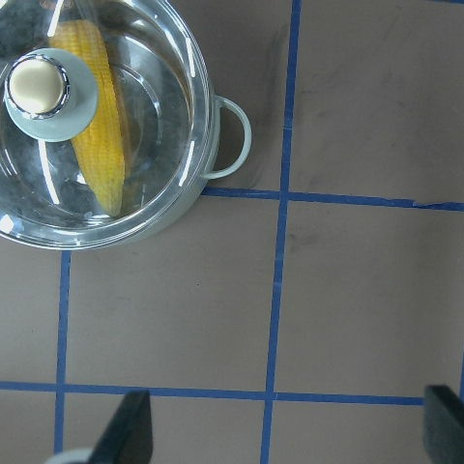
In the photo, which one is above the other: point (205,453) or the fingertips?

In the photo, the fingertips are above point (205,453).

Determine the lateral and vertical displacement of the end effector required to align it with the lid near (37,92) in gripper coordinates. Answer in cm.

To center the lid near (37,92) on the tool axis, the gripper moves 15.9 cm to the left and 14.0 cm up.

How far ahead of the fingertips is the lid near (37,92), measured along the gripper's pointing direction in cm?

The along-axis distance from the fingertips to the lid near (37,92) works out to 15.9 cm.

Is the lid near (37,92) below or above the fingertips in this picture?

In the picture, the lid near (37,92) is above the fingertips.

